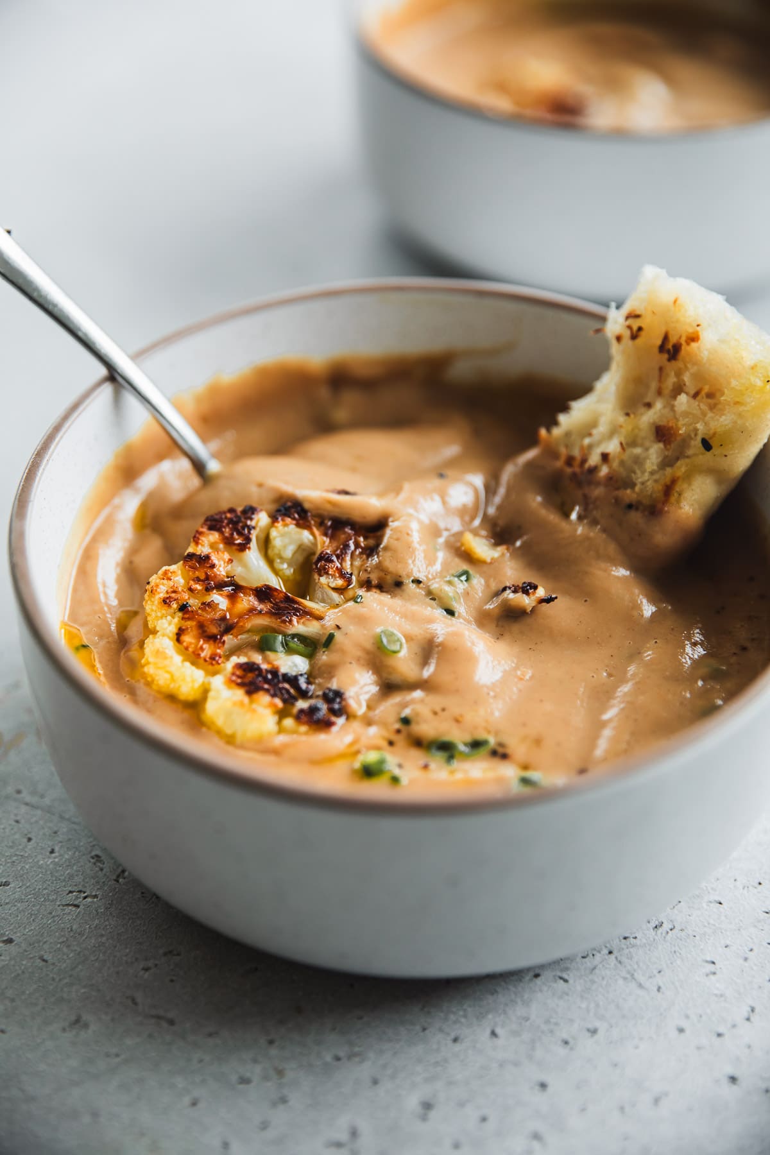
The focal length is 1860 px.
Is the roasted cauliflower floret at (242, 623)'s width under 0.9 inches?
No.
